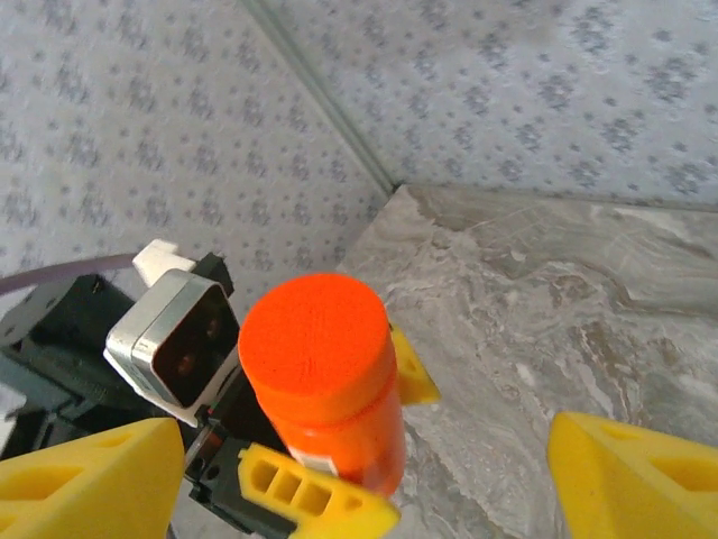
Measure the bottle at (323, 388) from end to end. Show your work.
Real size ≈ 7.7 cm
Edges: (303, 276), (340, 476)
Size in pixels = sqrt((340 - 303)^2 + (476 - 276)^2) = 203 px
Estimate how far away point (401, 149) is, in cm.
82.4
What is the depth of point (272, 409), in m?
0.140
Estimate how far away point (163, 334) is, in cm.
15.4
